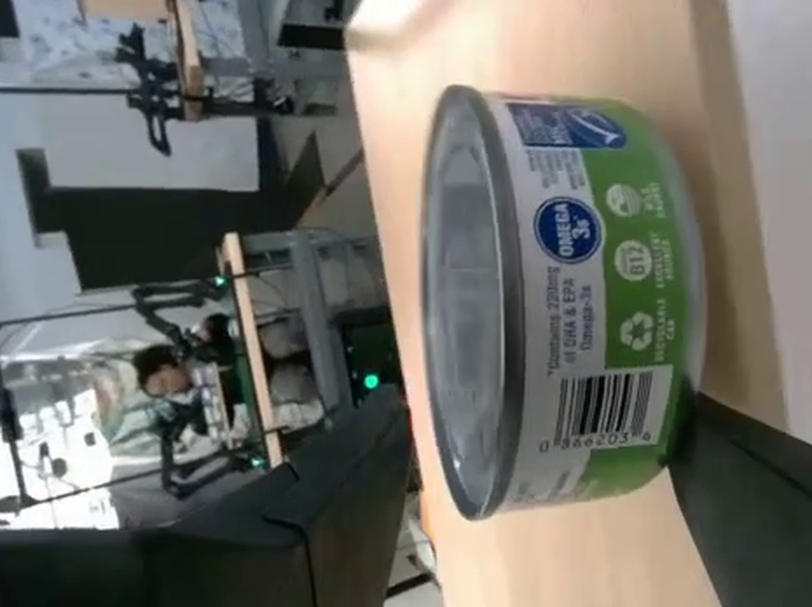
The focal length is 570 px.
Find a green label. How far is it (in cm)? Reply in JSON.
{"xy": [592, 299], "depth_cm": 8.8}
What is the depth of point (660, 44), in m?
0.117
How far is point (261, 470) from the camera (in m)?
2.936
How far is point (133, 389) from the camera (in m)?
3.097
